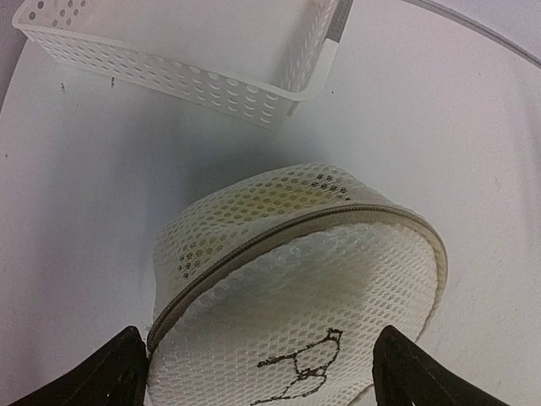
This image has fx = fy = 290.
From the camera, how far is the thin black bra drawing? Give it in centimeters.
Approximately 11.6 cm.
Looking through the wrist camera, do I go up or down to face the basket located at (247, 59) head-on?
Shift up, then it points at the basket located at (247, 59).
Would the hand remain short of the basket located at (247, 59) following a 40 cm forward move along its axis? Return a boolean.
False
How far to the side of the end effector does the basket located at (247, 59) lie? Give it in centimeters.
Something like 1.5 cm left.
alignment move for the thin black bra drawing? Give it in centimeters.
2.3 cm right and 4.0 cm down should do it.
